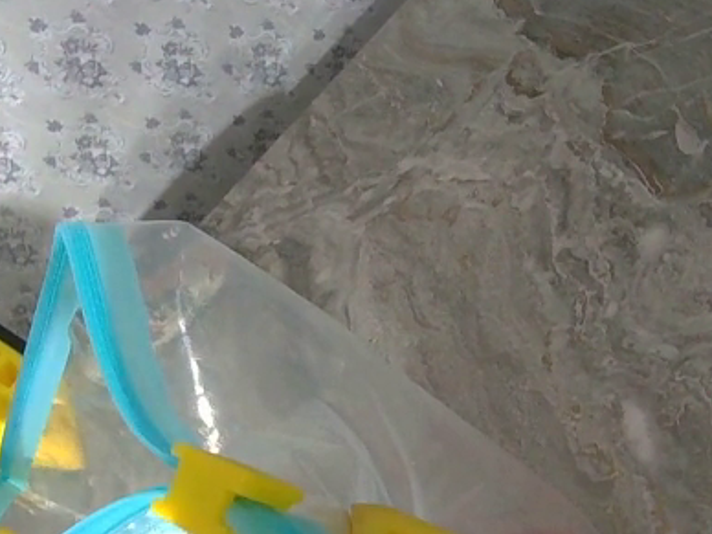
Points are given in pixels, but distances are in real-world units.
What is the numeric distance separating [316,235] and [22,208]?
0.948 ft

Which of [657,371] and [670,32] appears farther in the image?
[670,32]

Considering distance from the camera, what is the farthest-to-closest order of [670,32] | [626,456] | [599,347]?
[670,32], [599,347], [626,456]

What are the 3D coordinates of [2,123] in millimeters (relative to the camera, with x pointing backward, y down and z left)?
(-610, -123, 305)

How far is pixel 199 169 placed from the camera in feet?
2.367

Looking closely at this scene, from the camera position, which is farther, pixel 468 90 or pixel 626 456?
pixel 468 90

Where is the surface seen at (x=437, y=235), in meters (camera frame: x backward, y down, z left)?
(-0.502, -0.022, -0.057)

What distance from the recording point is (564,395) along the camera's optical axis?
39.0 centimetres

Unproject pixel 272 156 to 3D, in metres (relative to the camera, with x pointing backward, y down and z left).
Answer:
(-0.668, -0.102, 0.078)

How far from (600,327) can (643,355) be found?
2.9cm

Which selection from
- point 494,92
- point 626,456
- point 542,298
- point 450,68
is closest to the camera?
point 626,456

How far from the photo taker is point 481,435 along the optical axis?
40.5cm

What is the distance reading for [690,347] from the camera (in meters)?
0.365

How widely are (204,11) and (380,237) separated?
286 millimetres

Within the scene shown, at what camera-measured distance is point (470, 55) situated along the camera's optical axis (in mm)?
577

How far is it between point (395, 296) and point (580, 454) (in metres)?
0.171

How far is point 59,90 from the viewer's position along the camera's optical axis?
620 mm

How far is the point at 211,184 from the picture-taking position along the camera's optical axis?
0.737m

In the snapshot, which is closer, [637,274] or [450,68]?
[637,274]

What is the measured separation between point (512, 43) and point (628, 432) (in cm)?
32.3

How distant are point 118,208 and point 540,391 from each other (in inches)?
18.45

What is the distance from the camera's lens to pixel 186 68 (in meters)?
0.665

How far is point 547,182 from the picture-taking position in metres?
0.470
